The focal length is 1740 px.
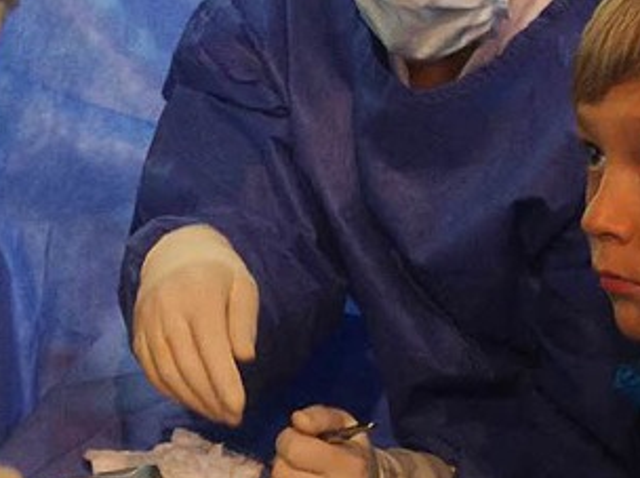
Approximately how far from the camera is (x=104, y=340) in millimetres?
2296

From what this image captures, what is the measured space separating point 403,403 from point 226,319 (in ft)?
0.94

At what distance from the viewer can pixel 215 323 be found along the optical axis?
1740 millimetres

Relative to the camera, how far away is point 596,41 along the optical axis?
1488 millimetres

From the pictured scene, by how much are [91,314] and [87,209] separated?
15cm

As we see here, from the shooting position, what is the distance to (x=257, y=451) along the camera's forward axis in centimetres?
205

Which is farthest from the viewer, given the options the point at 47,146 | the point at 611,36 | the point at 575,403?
the point at 47,146

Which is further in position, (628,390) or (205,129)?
(205,129)

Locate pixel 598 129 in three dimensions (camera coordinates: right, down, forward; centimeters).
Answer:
(23, -9, 148)

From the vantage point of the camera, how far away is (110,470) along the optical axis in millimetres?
1972

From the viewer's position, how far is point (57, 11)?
2.34 meters

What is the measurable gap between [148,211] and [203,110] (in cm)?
14

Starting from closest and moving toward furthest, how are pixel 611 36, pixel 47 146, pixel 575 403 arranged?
pixel 611 36
pixel 575 403
pixel 47 146

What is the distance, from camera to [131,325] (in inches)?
76.1

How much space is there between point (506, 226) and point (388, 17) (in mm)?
261

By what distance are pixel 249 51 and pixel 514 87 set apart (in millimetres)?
344

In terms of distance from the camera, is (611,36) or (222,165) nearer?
(611,36)

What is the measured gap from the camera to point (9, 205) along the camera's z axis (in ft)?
7.52

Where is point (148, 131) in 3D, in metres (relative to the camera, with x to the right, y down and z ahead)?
(-0.24, -0.15, 2.39)

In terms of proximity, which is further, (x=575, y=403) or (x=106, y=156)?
(x=106, y=156)

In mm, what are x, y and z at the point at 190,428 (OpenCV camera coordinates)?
(-153, 225, 2054)

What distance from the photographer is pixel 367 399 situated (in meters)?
2.13

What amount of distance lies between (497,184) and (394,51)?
20 centimetres
